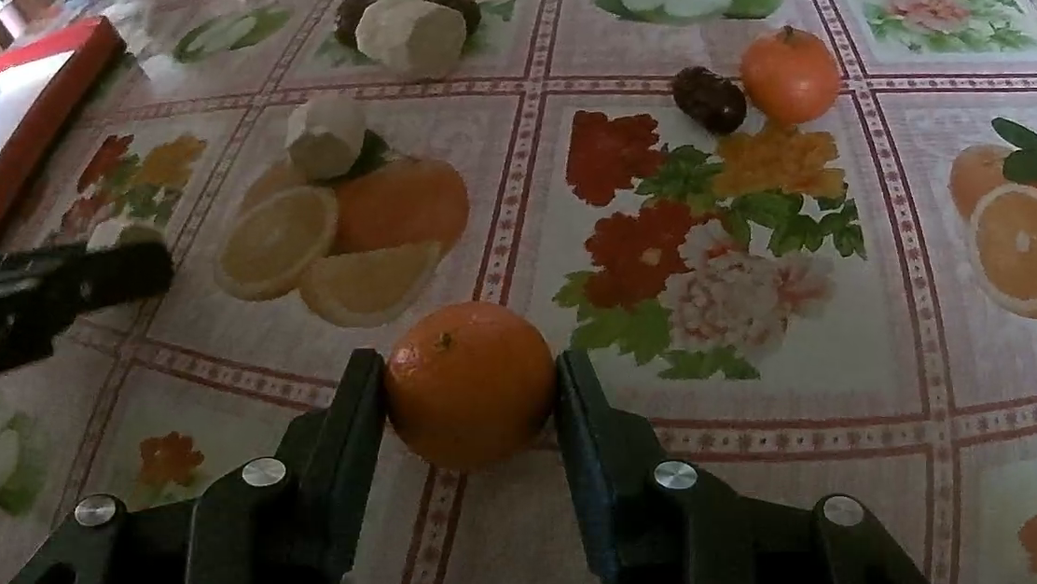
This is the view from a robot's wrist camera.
[request] If the dark date stays put, does the orange located at (468, 383) need a nudge closer to the camera or farther from the camera to meet it?
[reply] Farther.
[request] Which way must the orange located at (468, 383) move to reach the dark date, left or right?
[reply] Right.
[request] Assuming the dark date stays put, should the orange located at (468, 383) be carried down or up in the picture to reach it?
[reply] Up.
